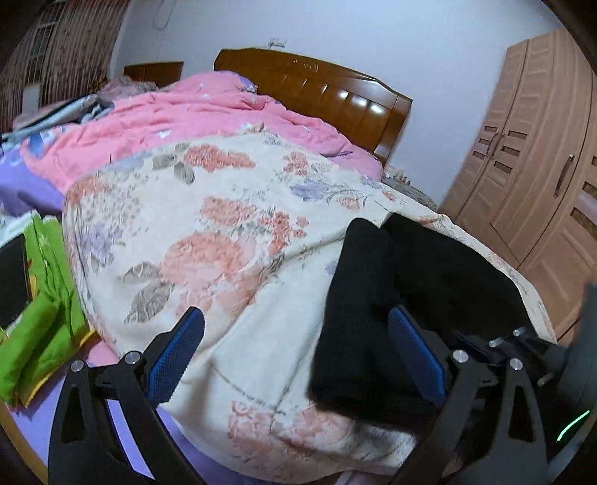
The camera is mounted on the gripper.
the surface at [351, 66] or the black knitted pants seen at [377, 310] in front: The black knitted pants seen at [377, 310]
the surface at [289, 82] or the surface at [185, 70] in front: The surface at [289, 82]
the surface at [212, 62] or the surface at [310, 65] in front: The surface at [310, 65]
